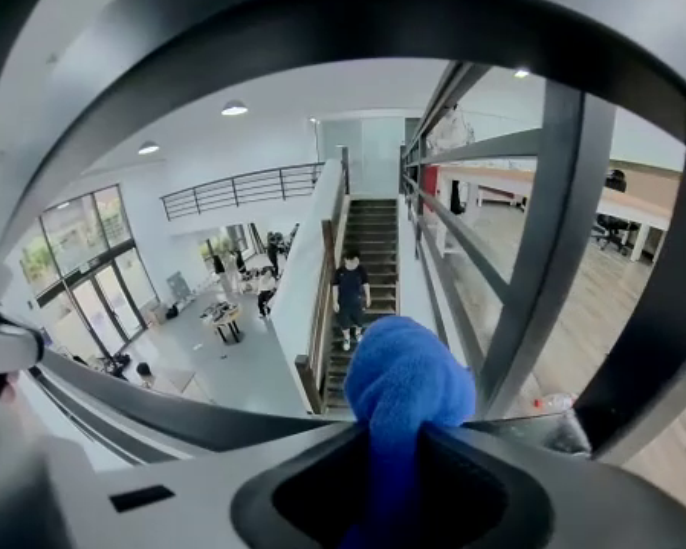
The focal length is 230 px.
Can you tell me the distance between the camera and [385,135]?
6.52 m

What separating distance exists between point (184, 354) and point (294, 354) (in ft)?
13.68

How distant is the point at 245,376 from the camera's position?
4425mm

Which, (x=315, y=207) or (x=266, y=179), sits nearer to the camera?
(x=315, y=207)

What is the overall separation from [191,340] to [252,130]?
5.69 meters

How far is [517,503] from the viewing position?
0.137ft

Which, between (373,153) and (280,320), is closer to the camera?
(280,320)

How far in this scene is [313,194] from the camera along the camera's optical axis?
4.00 m

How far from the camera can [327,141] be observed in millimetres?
6921

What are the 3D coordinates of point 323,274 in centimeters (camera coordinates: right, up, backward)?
(-35.3, 0.4, -414.6)

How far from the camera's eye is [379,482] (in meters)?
0.09

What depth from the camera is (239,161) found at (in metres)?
6.24

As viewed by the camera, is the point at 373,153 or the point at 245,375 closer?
the point at 245,375

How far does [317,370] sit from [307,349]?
1.863ft

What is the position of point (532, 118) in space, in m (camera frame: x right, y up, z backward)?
(4.150, 3.914, -3.822)

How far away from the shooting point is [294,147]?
19.289 ft

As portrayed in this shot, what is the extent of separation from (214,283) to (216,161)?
453.5 cm
